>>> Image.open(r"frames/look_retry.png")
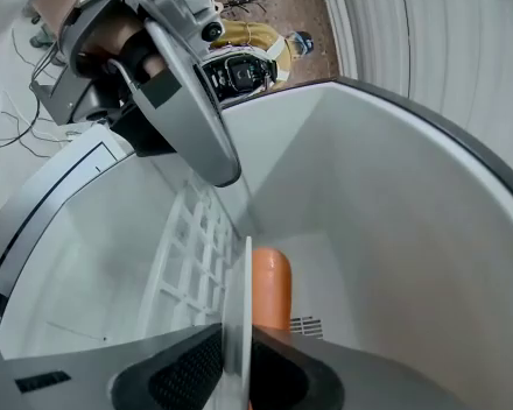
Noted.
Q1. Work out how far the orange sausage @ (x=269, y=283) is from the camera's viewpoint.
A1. I'd say 4.8 inches.

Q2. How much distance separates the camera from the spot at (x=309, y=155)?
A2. Close to 7.5 inches.

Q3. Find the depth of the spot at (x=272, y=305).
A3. Looks like 4.5 inches.

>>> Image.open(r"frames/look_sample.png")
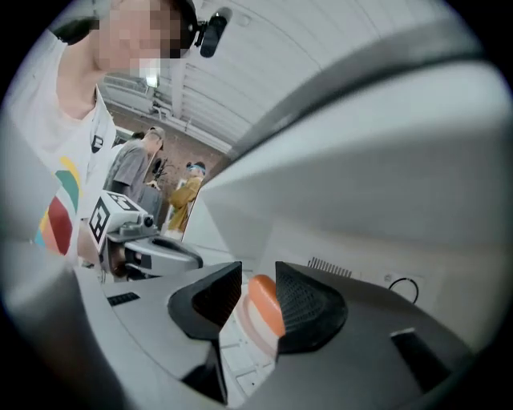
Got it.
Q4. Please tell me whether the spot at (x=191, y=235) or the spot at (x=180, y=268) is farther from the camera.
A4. The spot at (x=191, y=235) is farther.

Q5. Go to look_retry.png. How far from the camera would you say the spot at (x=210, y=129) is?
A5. It's roughly 3.9 inches from the lens.

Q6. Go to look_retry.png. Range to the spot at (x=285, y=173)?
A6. Roughly 8.0 inches.

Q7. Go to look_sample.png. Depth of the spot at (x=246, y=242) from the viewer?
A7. The depth is 11.1 inches.

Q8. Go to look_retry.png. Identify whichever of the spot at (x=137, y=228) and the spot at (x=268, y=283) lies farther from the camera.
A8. The spot at (x=137, y=228), I'd say.

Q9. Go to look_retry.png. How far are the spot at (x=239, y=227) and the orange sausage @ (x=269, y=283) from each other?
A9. About 5.2 inches apart.

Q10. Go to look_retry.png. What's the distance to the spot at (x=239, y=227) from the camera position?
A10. Roughly 9.7 inches.

